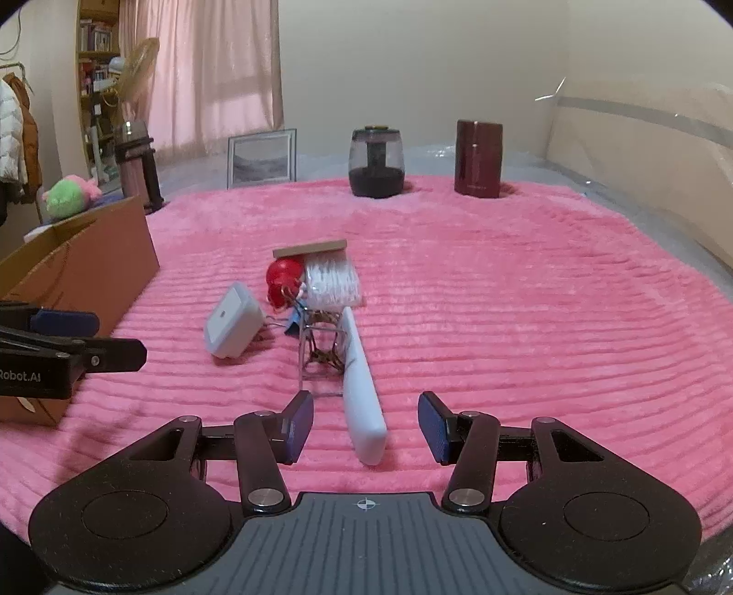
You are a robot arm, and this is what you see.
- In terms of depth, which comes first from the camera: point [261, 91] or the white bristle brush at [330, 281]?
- the white bristle brush at [330, 281]
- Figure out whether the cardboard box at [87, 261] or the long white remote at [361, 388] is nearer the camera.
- the long white remote
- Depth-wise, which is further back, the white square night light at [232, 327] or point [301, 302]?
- point [301, 302]
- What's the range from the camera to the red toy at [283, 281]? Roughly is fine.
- 36 cm
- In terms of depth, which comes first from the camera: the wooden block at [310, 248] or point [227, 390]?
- point [227, 390]
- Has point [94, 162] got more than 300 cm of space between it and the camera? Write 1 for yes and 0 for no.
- 0
